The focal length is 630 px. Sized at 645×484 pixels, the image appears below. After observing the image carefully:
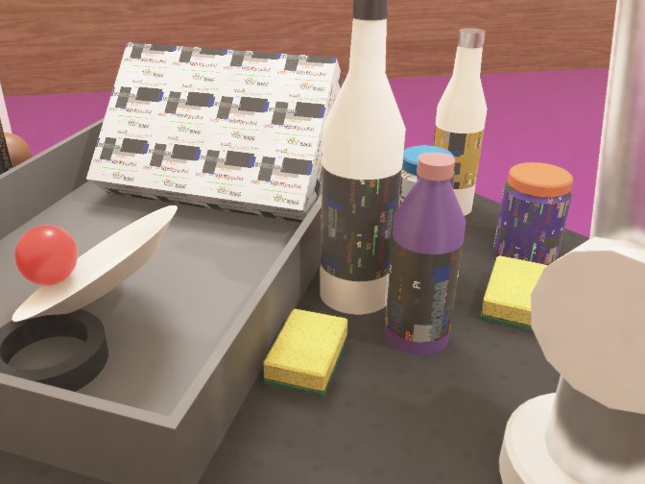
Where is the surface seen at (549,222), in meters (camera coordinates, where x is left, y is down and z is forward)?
(-0.247, -0.022, 0.704)

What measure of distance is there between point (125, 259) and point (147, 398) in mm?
120

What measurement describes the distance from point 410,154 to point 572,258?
0.335m

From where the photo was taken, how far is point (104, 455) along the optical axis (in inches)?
17.56

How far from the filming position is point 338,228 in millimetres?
609

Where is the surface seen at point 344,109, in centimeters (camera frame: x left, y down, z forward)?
(-1.9, -11.7, 56.3)

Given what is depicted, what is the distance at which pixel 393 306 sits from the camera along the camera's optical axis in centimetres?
58.9

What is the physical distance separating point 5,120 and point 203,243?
169.9 cm

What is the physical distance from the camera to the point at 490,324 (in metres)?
0.642

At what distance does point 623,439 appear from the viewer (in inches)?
15.78

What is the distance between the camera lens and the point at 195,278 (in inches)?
27.46

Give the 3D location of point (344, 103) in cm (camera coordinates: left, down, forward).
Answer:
(-1.9, -12.3, 56.3)

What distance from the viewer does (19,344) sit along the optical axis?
1.904 feet

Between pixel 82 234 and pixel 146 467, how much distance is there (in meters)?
0.418

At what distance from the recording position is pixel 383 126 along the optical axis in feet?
1.838

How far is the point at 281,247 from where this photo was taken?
2.494 feet

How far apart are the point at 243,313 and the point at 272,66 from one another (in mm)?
412

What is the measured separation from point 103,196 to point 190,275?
25.6 centimetres
